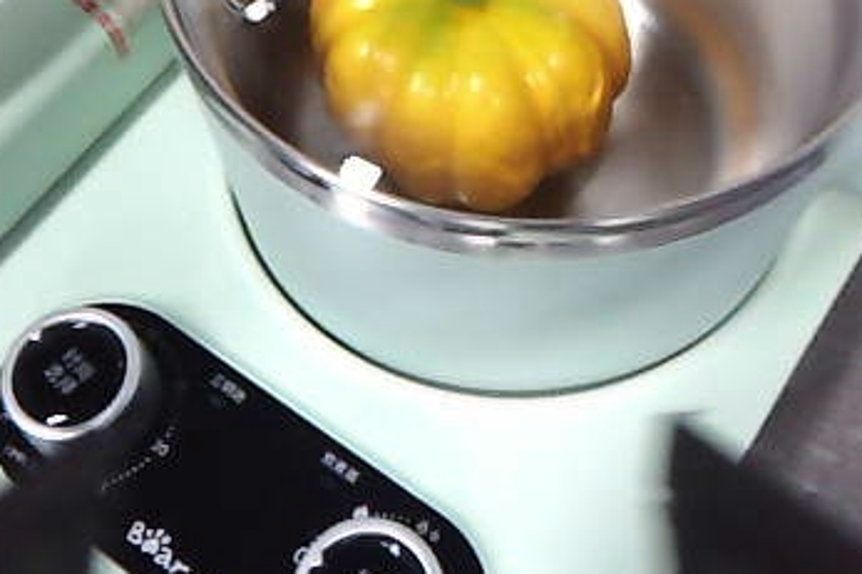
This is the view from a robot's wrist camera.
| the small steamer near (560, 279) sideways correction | Right 3.3 cm |
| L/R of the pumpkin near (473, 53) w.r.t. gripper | Right |
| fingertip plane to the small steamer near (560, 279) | 8.5 cm |
